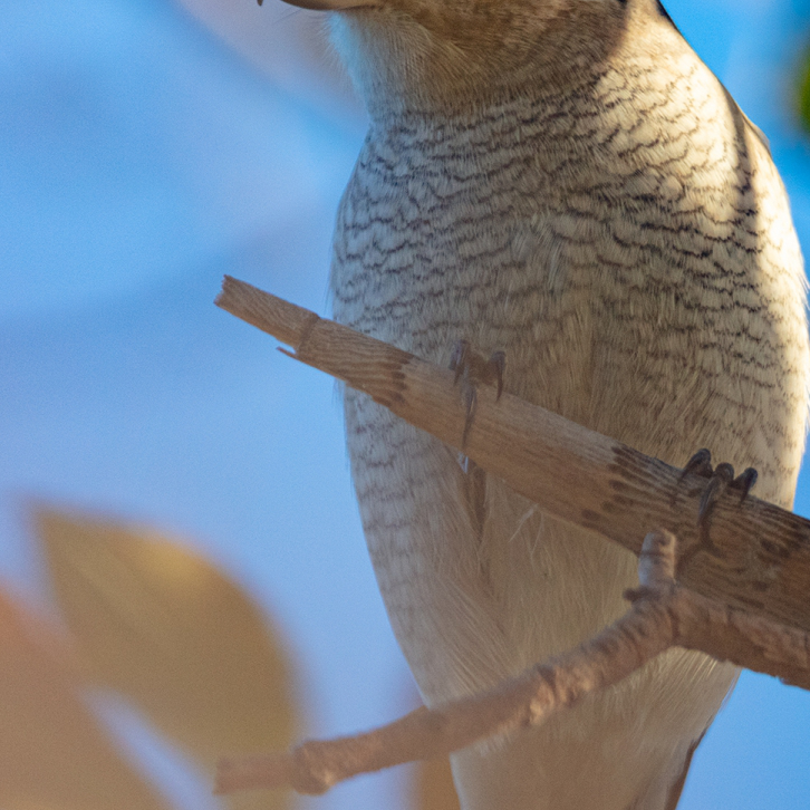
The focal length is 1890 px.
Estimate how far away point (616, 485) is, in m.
0.24
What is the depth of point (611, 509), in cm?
24.6
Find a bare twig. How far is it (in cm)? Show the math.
Location: (489, 705)
Edge pixels: (214, 789), (680, 605)
Size in pixels = sqrt((680 - 214)^2 + (789 - 605)^2) = 501 px
Real size ≈ 5.4 cm
Depth = focal length * real size / size in pixels = 1890 * 5.4 / 501 = 20.4 cm
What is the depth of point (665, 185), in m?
0.30
